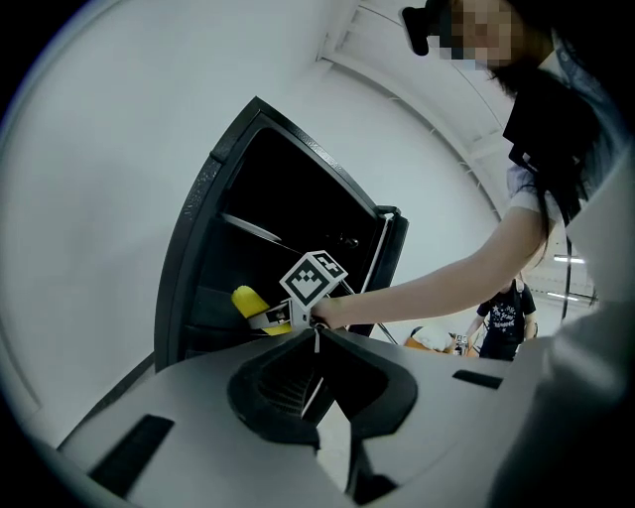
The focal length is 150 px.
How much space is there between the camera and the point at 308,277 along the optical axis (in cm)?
22.2

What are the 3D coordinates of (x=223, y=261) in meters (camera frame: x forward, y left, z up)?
(0.436, 0.305, -0.026)

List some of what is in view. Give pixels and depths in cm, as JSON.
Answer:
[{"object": "fridge door", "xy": [389, 261], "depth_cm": 33.8}, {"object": "corn", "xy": [250, 303], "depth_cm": 27.9}]

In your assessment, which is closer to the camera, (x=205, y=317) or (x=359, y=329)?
(x=359, y=329)

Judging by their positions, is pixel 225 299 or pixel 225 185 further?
pixel 225 299

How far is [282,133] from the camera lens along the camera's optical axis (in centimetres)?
17.9

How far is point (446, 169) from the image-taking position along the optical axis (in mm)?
1262

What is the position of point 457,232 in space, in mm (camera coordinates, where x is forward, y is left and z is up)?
(1302, -1546, 230)

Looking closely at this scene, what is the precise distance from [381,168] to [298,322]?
1.234 metres

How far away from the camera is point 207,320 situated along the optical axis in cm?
42.3

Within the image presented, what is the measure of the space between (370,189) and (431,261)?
2.843ft

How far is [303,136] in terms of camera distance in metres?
0.197

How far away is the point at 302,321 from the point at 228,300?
385mm

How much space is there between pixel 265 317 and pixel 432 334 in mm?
1584

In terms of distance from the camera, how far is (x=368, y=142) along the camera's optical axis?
3.269 ft

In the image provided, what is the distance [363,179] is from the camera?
3.233ft

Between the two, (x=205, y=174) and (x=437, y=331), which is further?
(x=437, y=331)

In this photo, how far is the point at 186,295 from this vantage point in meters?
0.146
